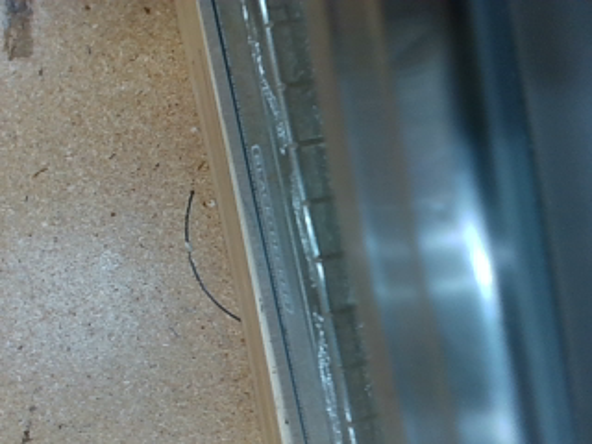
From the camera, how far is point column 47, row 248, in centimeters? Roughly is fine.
28 cm
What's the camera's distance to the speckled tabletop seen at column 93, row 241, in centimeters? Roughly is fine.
28 cm
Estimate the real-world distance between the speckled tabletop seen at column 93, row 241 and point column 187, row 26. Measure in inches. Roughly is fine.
4 in
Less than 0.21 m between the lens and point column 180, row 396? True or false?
false
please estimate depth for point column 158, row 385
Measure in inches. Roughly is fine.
12 in
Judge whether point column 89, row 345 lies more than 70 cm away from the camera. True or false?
false
